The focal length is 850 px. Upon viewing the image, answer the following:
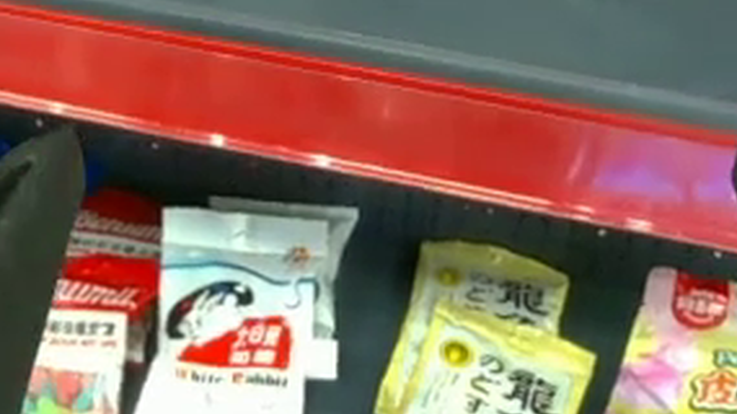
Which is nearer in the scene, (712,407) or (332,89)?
(332,89)

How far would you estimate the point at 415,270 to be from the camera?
0.777 m

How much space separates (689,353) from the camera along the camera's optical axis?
548mm

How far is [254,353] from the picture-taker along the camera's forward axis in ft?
2.145

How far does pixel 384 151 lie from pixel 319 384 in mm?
413

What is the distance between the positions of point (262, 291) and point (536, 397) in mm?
230

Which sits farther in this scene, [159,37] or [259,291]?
[259,291]

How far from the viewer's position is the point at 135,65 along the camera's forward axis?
0.314 meters

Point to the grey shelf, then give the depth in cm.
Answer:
(288,58), 30.6 cm

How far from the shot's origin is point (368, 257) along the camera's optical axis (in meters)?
0.784

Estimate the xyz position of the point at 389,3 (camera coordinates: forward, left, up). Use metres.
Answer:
(0.330, -0.008, 0.078)

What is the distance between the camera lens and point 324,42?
30.7 centimetres

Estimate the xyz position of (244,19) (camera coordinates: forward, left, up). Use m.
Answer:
(0.312, 0.046, 0.069)

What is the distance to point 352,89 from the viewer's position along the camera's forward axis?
0.304 meters

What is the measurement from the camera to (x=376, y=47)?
0.306 m

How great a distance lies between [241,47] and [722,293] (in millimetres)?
367

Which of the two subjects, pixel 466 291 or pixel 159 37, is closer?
pixel 159 37

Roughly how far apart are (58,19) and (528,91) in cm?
17.6
